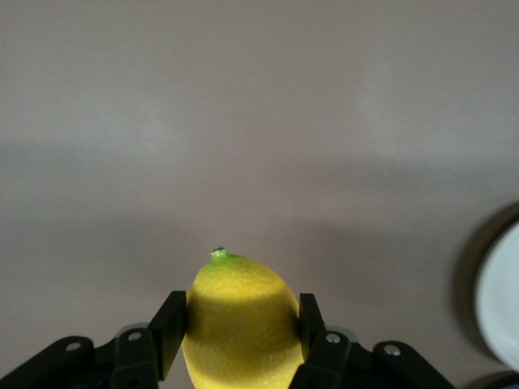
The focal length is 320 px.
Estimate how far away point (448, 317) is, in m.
0.344
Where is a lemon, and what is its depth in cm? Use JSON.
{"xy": [240, 344], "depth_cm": 12.9}
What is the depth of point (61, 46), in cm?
30.4
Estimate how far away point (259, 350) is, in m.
0.129
